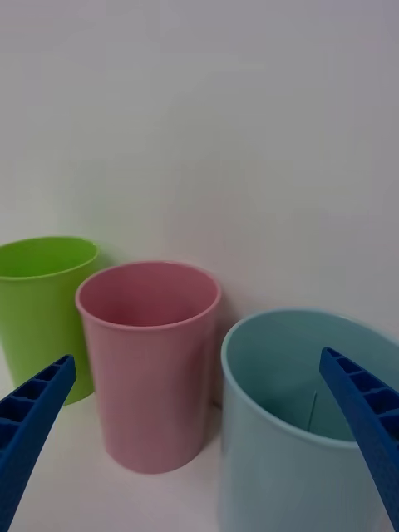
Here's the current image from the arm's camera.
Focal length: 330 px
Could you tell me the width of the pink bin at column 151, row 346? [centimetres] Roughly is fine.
14cm

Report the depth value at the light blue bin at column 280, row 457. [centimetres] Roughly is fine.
22cm

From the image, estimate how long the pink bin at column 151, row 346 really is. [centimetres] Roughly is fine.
27cm

